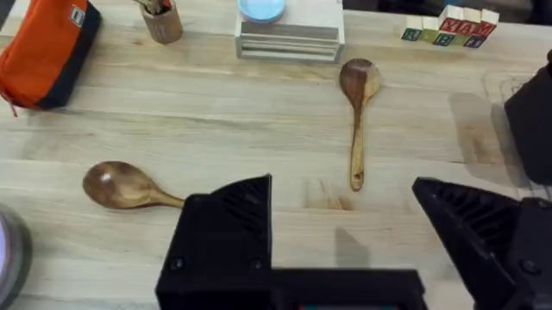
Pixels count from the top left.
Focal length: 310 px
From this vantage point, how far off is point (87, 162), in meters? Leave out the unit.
0.475
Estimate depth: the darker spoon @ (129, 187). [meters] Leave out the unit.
0.447
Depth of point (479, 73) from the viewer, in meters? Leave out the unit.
0.578
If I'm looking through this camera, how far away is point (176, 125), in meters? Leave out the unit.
0.507
